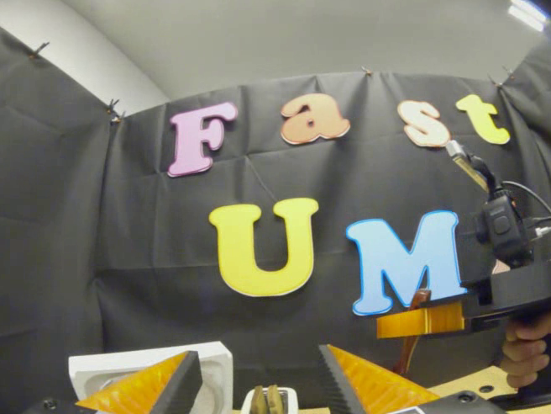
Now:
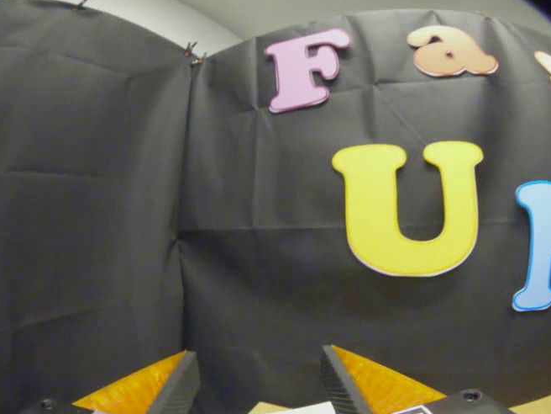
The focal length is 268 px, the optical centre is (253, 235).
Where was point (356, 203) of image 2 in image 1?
[225, 247]
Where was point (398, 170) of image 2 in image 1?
[255, 222]
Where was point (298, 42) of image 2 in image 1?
[197, 114]
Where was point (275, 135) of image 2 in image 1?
[170, 195]
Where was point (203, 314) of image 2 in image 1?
[118, 336]
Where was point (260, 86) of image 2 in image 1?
[163, 152]
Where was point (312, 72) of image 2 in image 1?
[203, 143]
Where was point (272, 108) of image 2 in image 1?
[170, 173]
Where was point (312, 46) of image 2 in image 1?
[206, 118]
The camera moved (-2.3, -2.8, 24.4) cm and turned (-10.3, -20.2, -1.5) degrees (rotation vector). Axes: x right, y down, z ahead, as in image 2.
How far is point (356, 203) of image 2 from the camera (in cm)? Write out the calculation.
In image 1: (225, 247)
Lens distortion: too large to triangulate
Depth by eye ≈ 56.1 cm
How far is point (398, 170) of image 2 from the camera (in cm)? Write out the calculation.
In image 1: (255, 222)
Lens distortion: too large to triangulate
Depth by eye ≈ 51.5 cm
